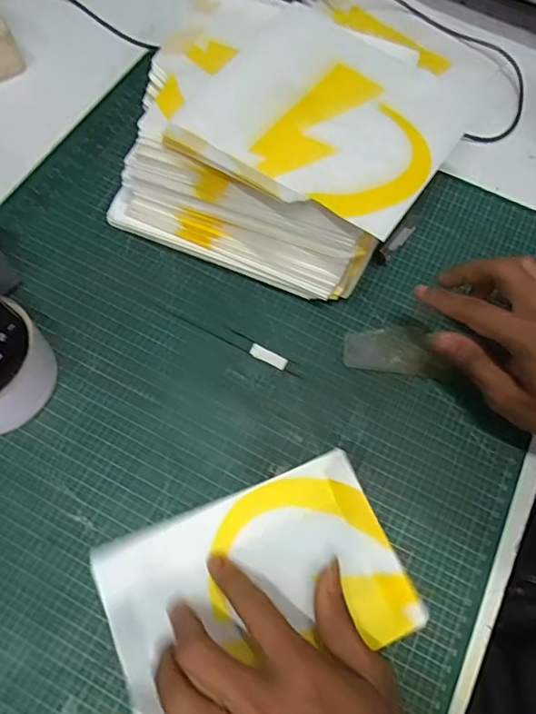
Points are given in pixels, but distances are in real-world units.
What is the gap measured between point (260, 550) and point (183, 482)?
0.215 ft

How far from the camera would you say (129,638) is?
0.993 ft

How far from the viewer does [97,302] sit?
393 millimetres

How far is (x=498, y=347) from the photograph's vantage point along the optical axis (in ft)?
1.14

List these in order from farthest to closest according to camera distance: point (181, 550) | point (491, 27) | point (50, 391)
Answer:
1. point (491, 27)
2. point (50, 391)
3. point (181, 550)

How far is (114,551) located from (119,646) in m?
0.05

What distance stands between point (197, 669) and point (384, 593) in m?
0.12

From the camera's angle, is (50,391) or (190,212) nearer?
(50,391)

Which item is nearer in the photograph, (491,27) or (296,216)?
(296,216)

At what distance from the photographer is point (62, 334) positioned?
1.259 feet

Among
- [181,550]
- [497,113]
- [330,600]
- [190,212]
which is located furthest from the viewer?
[497,113]

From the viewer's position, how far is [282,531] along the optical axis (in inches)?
13.16

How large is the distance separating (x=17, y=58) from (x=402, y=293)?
0.42m

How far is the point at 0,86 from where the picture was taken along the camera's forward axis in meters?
0.49

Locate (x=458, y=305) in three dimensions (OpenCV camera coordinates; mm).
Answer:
(129, -35, 353)

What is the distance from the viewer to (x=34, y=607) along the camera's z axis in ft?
1.02

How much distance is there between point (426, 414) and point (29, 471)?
274 millimetres

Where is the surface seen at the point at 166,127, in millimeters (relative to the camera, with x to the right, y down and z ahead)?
(-73, -166, 378)

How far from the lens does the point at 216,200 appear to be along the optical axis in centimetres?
38.9

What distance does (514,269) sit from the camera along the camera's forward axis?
357 mm

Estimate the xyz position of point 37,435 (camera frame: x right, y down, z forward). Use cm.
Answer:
(-15.6, 5.3, 35.3)

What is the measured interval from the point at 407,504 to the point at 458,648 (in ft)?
0.28

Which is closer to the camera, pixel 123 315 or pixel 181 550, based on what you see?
pixel 181 550
